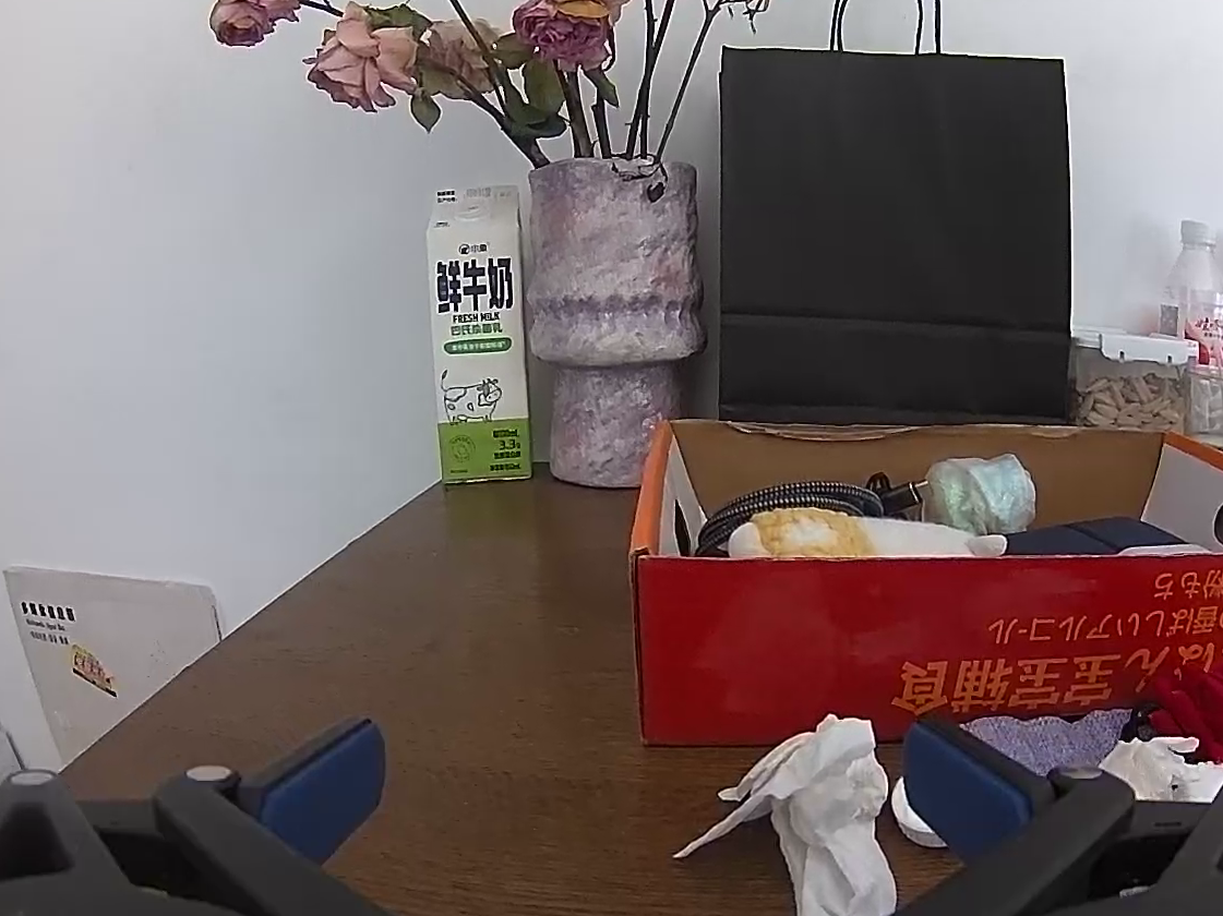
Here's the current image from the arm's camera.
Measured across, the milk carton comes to 7.0 centimetres.
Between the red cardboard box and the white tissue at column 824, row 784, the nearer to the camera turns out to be the white tissue.
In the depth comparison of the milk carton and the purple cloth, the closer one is the purple cloth.
